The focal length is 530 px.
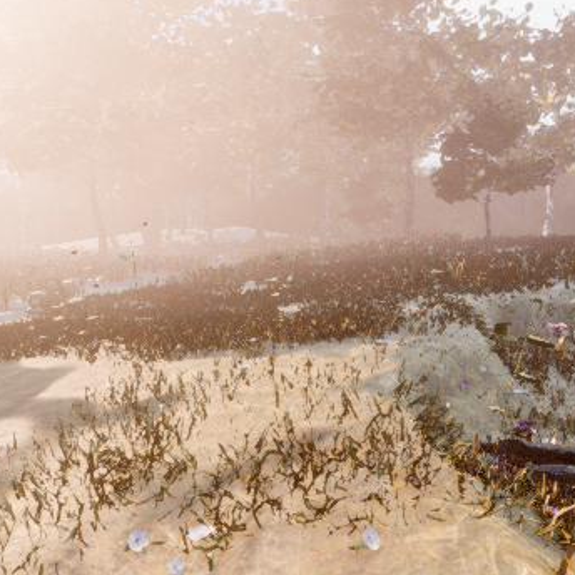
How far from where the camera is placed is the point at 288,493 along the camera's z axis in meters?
5.54

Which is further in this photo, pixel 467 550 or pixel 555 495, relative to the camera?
pixel 555 495

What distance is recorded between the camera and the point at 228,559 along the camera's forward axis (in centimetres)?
492

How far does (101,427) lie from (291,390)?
2819 mm

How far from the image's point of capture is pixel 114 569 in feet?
15.8

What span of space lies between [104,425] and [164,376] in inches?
75.1

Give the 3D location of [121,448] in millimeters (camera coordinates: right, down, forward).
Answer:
(-2242, 2179, 6970)

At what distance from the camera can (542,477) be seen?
243 inches

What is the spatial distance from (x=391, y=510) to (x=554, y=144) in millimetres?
53600

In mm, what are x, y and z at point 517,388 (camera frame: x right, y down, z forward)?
(4040, 1821, 9638)

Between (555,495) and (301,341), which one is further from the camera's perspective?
(301,341)

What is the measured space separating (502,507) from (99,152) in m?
66.9

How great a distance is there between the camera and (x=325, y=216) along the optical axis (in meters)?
74.2

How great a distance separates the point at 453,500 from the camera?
531 centimetres

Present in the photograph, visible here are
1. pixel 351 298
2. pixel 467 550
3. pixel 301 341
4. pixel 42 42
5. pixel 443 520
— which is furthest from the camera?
pixel 42 42

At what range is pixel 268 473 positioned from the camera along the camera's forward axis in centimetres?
586

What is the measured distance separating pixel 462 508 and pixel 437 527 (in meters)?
0.32

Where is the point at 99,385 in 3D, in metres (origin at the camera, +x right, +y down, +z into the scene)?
(-3.54, 1.86, 9.78)

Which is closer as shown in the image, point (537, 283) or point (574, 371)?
point (574, 371)

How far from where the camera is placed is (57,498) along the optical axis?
5343 mm

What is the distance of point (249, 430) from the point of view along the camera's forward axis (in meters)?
6.84

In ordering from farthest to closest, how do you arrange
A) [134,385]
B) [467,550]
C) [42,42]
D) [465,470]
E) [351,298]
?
[42,42]
[351,298]
[134,385]
[465,470]
[467,550]

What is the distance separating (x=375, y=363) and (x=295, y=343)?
251cm
